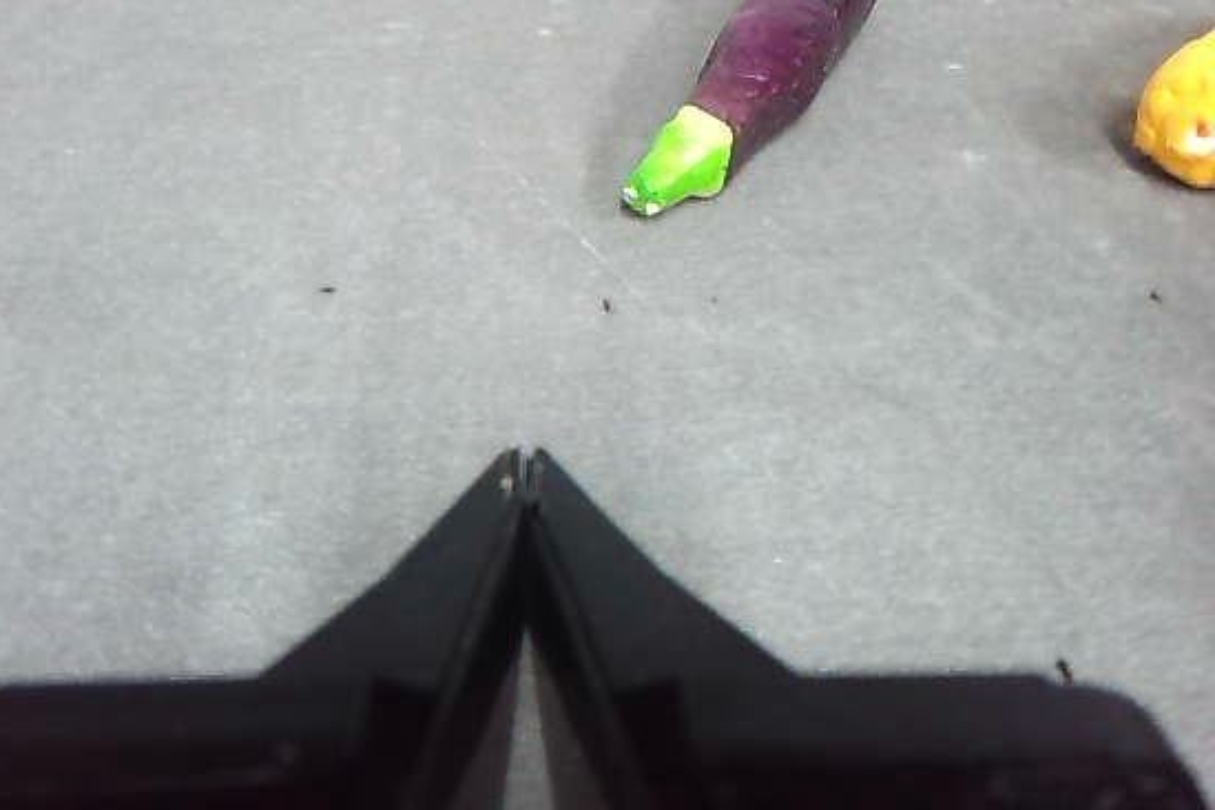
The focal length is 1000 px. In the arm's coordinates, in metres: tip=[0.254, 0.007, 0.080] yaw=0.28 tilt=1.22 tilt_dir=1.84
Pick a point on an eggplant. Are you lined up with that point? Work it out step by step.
Eggplant: at (764, 49)
Where the gripper would land, going straight down: (513, 741)
Offset right in the image ≈ 0.074 m
Offset up in the image ≈ 0.188 m
Image right, in the arm's axes = (cos(yaw), sin(yaw)) = (cos(0.28), sin(0.28)) = (0.961, 0.276)
Image up, in the arm's axes = (-sin(yaw), cos(yaw)) = (-0.276, 0.961)
Move = offset right × image right + offset up × image up = 0.074 × (0.961, 0.276) + 0.188 × (-0.276, 0.961) = (0.019, 0.201) m
Target = tip + move = (0.254, 0.007) + (0.019, 0.201) = (0.273, 0.208) m
Distance to move = √(0.019² + 0.201²) = 0.202 m
Lined up (within 0.02 m)? 0.202 ≥ 0.02, so no
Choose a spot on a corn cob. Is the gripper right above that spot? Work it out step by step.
Corn cob: at (1180, 111)
Where the gripper would land, going straight down: (513, 741)
Offset right in the image ≈ 0.194 m
Offset up in the image ≈ 0.170 m
Image right, in the arm's axes = (cos(yaw), sin(yaw)) = (cos(0.28), sin(0.28)) = (0.961, 0.276)
Image up, in the arm's axes = (-sin(yaw), cos(yaw)) = (-0.276, 0.961)
Move = offset right × image right + offset up × image up = 0.194 × (0.961, 0.276) + 0.170 × (-0.276, 0.961) = (0.140, 0.217) m
Target = tip + move = (0.254, 0.007) + (0.140, 0.217) = (0.394, 0.224) m
Distance to move = √(0.140² + 0.217²) = 0.258 m
Lined up (within 0.02 m)? 0.258 ≥ 0.02, so no
